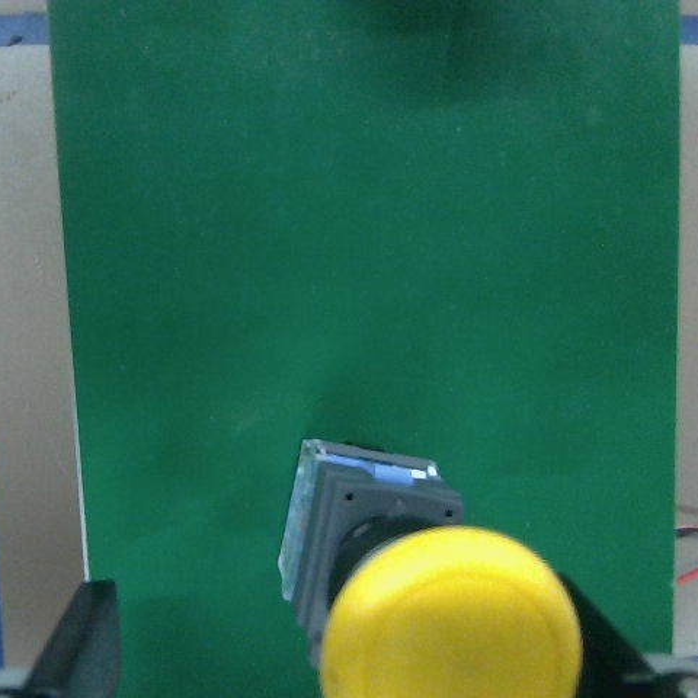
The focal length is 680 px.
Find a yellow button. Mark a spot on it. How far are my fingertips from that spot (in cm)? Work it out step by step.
Where the fingertips would meet: at (319, 594), depth: about 16.0 cm
Yellow button: at (455, 614), depth: about 10.3 cm
Forward = object depth - fingertip depth = 10.3 - 16.0 = -5.7 cm
Right of the fingertips: about 1.6 cm
Down from the fingertips: about -1.8 cm
Straight-line distance = sqrt(forward^2 + right^2 + down^2) = sqrt((-5.7)^2 + 1.6^2 + (-1.8)^2) = 6.2 cm
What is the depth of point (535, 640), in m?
0.105
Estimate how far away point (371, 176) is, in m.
0.159
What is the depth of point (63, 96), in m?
0.153
